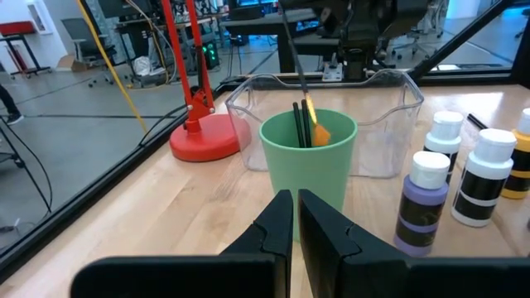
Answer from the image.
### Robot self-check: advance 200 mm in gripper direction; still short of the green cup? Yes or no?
No.

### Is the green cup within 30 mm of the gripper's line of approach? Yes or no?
No.

